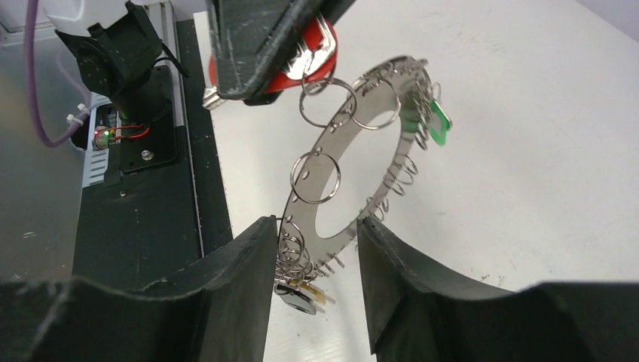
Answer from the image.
Q1. How distant is the red-tagged key at pixel column 301, row 63 from the gripper fingertips?
a: 0.037 metres
b: 0.071 metres
A1. b

